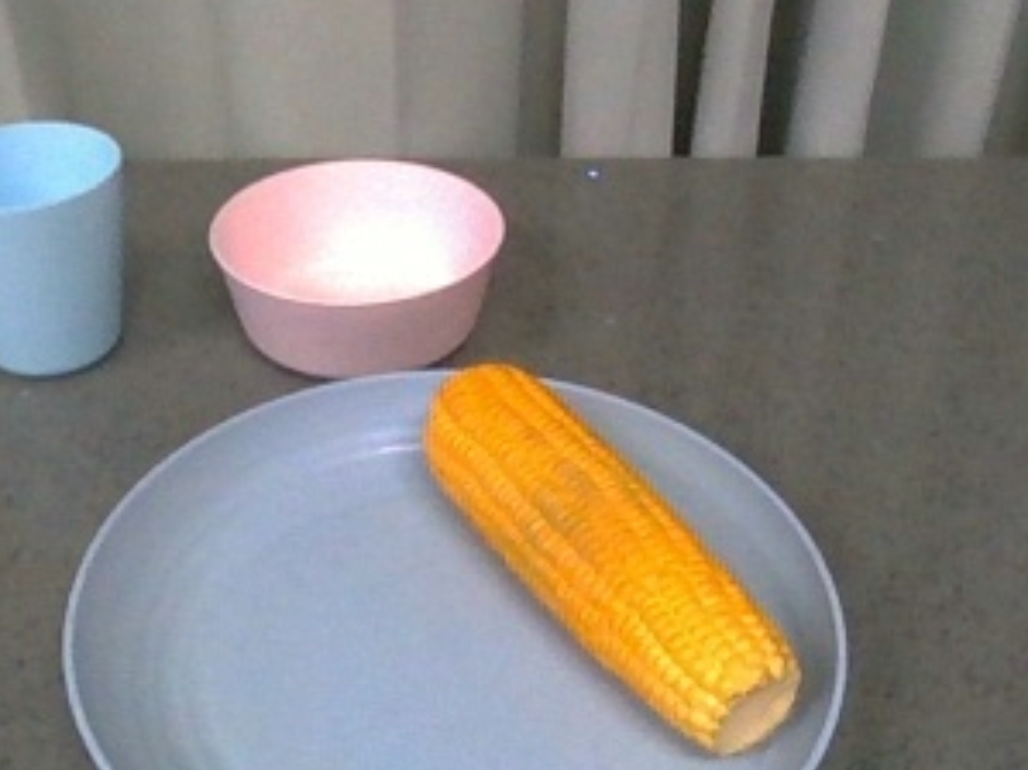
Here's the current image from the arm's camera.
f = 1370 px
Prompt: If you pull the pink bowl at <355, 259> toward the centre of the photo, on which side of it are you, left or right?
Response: Right

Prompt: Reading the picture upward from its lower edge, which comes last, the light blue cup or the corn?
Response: The light blue cup

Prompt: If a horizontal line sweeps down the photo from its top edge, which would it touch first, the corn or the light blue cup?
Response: The light blue cup

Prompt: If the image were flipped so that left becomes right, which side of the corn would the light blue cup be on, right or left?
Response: Right

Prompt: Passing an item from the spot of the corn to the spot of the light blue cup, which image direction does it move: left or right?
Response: Left

